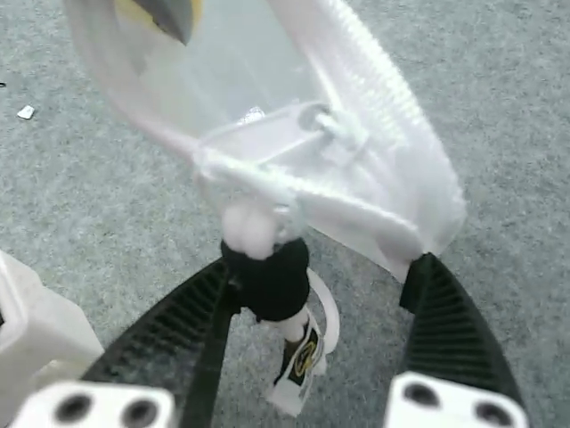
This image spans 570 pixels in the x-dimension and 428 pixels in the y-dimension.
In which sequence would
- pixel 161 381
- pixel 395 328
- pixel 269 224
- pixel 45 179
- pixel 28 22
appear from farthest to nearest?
pixel 28 22
pixel 45 179
pixel 395 328
pixel 269 224
pixel 161 381

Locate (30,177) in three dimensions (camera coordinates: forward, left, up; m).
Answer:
(0.312, 0.191, 0.025)

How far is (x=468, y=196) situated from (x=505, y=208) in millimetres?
22

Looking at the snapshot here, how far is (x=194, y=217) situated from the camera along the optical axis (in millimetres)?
275

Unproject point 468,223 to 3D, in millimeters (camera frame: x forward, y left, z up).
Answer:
(246, -115, -8)

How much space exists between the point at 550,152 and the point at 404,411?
25.9cm

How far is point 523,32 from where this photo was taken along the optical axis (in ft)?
1.079

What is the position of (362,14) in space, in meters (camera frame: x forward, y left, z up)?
(0.368, -0.076, 0.178)

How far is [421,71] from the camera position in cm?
32.0

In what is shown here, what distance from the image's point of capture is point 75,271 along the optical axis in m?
0.263

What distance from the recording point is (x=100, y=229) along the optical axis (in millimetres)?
278

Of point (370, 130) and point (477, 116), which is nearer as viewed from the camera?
point (370, 130)

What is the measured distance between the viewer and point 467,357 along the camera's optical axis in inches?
3.46

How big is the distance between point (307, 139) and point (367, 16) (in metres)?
0.297

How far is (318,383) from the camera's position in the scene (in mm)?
211

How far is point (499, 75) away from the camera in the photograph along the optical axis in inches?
12.10

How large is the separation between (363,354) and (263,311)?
4.43 inches

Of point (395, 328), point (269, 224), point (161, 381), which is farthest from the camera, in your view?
point (395, 328)

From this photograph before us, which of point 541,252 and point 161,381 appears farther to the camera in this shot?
point 541,252

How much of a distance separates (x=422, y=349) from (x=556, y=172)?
227 millimetres

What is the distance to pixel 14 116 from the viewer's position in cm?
35.3

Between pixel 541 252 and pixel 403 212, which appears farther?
pixel 541 252

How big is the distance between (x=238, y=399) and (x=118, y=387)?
0.149m
